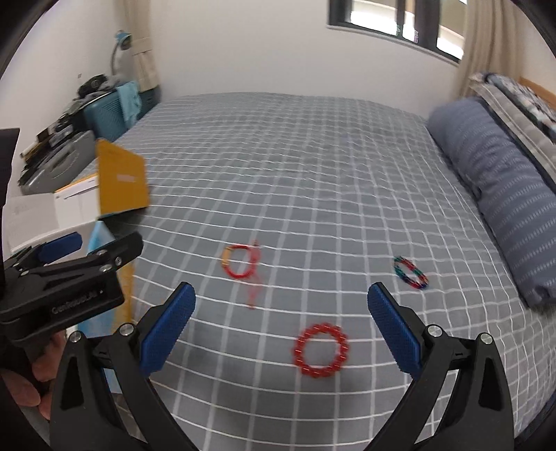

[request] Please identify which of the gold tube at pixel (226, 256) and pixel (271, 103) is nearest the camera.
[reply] The gold tube at pixel (226, 256) sits closer.
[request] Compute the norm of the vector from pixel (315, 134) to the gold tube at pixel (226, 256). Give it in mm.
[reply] Somewhere around 552mm.
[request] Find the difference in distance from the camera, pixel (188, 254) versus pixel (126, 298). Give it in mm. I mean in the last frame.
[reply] Approximately 82mm.
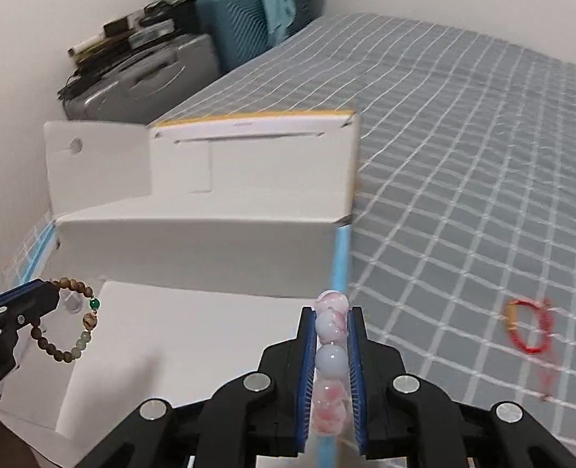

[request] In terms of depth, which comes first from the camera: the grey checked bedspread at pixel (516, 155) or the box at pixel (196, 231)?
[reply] The box is closer.
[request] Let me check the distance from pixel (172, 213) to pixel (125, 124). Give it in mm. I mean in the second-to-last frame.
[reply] About 862mm, straight-line.
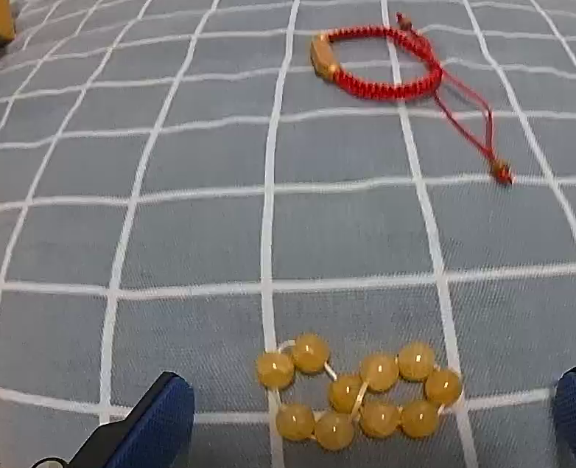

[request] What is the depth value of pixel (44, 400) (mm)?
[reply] The camera is 116mm from pixel (44, 400).
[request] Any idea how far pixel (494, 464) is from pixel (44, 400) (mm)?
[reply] I get 127mm.
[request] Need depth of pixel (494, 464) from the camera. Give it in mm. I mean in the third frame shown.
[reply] It's about 95mm away.
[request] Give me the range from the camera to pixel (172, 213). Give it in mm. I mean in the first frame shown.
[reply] It's roughly 405mm from the lens.
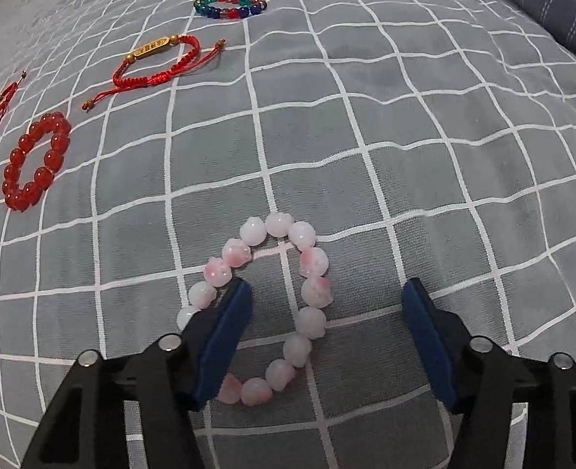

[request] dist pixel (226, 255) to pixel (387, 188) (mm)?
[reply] 76mm
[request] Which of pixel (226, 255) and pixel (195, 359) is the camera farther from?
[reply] Pixel (226, 255) lies farther out.
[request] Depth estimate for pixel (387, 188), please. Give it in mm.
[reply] It's about 128mm away.
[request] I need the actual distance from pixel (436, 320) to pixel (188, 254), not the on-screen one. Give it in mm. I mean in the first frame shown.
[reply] The distance is about 418mm.
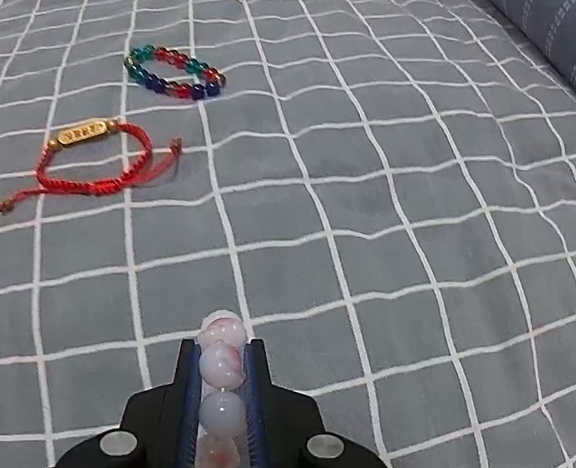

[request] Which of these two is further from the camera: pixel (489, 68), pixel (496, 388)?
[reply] Pixel (489, 68) is more distant.
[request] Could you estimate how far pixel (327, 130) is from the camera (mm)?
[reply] The camera is 270mm from pixel (327, 130).
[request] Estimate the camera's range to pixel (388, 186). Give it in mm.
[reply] That's 253mm.
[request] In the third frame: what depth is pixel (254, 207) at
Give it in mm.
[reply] The camera is 146mm from pixel (254, 207).
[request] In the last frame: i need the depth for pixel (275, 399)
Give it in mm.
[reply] 91mm or so.
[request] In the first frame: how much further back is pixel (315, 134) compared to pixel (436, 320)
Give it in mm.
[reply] Around 445mm, I think.
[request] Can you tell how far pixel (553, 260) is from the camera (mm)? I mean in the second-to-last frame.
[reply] The camera is 109mm from pixel (553, 260).
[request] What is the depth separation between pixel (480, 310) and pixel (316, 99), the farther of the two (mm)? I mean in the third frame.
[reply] Pixel (316, 99) is 58mm farther back.
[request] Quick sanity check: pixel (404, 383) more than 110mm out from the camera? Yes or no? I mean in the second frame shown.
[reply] no
